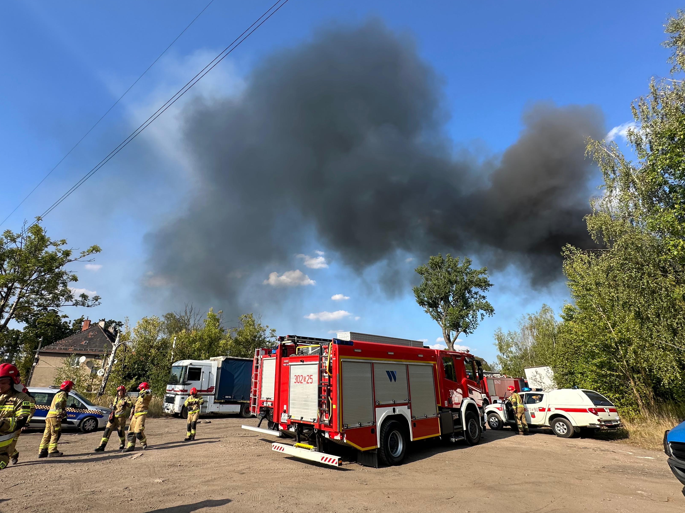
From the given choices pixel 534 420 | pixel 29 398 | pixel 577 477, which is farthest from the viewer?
pixel 534 420

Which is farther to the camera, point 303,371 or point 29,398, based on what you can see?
point 303,371

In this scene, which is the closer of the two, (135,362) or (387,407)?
(387,407)

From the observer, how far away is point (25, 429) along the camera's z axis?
13284mm

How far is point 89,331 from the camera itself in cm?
4258

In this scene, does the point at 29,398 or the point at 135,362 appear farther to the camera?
the point at 135,362

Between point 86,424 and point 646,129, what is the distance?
1043 inches

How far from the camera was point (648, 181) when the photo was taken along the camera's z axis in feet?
51.4

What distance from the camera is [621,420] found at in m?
16.9

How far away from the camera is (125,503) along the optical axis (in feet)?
17.7

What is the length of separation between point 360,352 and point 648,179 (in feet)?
44.2

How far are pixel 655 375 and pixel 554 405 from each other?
5.61 metres

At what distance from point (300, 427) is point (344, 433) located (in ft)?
5.01

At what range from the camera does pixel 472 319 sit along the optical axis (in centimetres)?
3491

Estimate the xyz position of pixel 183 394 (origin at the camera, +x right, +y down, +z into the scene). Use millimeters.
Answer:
(-8471, 7332, 18833)

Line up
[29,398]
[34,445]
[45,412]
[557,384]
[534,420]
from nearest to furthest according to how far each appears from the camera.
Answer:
[29,398] → [34,445] → [45,412] → [534,420] → [557,384]

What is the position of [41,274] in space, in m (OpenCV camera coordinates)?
(-18.30, 1.12, 21.07)

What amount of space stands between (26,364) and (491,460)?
2551 cm

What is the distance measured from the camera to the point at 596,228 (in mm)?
19380

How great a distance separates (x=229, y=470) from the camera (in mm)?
7845

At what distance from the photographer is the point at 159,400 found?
22.2m

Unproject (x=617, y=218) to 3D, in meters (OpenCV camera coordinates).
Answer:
(12.93, -1.79, 18.54)

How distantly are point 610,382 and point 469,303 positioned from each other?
16340mm
